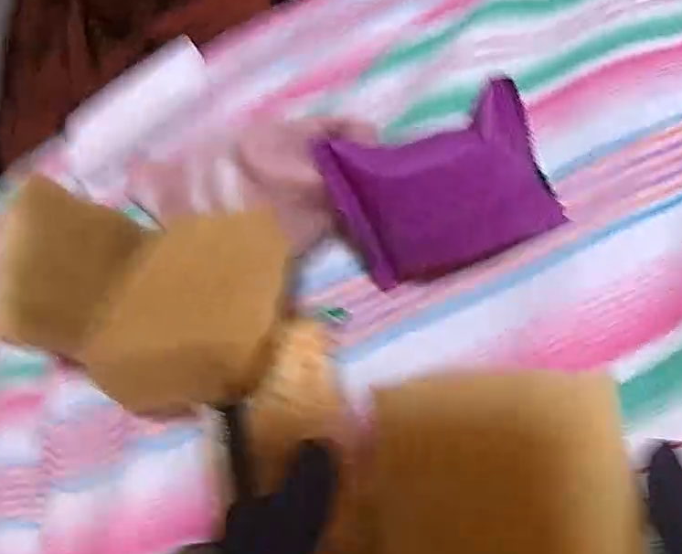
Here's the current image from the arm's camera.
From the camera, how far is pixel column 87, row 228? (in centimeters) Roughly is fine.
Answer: 20
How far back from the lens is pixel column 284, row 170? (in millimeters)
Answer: 173
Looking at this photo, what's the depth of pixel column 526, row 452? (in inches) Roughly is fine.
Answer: 4
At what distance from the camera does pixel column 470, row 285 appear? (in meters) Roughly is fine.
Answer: 0.18
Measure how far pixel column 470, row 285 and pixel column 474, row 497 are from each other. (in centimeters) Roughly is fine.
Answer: 8
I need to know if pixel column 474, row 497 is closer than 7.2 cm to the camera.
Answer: no
